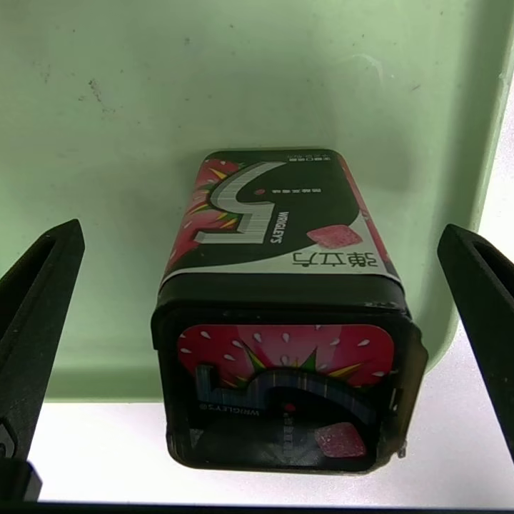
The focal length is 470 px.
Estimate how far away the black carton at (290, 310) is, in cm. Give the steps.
Real size ≈ 3.9 cm
Endpoints: (154, 310), (409, 310)
Apparent size = 409 − 154 = 255 px
Distance = focal length × real size ÷ apparent size = 470 × 3.9 ÷ 255 = 7.2 cm
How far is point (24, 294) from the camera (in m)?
0.10
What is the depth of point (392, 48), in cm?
12.5
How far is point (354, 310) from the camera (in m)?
0.07
